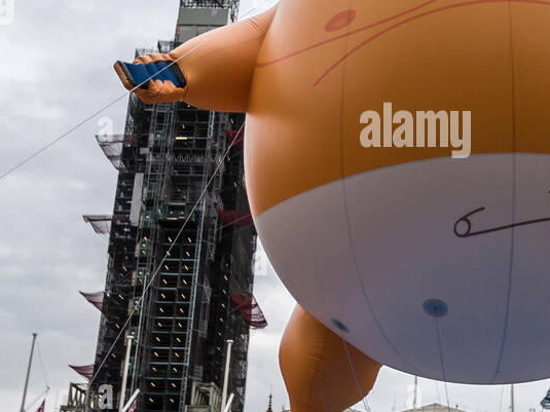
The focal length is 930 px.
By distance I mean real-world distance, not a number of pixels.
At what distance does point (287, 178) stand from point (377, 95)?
3.36 feet

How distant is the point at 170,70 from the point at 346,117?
172 centimetres

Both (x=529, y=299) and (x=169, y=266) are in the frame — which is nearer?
(x=529, y=299)

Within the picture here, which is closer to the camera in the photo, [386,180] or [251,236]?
[386,180]

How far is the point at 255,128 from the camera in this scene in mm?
7514

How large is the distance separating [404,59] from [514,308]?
75.8 inches

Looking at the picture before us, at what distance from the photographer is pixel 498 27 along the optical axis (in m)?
6.16

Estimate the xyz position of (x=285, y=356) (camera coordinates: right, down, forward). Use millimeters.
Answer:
(105, 1400, 8824)

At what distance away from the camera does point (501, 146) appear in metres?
6.01

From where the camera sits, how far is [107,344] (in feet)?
235

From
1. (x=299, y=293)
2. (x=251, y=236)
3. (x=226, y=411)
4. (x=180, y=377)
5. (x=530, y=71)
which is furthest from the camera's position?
(x=251, y=236)

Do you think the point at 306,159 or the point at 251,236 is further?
the point at 251,236

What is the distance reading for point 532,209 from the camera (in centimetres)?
606

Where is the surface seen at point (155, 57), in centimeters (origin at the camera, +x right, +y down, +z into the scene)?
(-93, -118, 754)

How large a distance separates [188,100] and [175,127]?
2579 inches

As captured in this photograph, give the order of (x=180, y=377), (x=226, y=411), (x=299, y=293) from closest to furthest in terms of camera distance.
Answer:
1. (x=299, y=293)
2. (x=226, y=411)
3. (x=180, y=377)

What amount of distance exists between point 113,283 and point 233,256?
933 centimetres

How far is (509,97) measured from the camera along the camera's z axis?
6.01 metres

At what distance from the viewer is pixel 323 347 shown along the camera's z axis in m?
8.56

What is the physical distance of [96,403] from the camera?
223 ft

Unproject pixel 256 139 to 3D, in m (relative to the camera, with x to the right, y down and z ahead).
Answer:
(-0.14, -0.53, 7.46)

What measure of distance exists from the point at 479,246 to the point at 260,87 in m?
2.35

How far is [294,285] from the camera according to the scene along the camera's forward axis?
7.37 metres
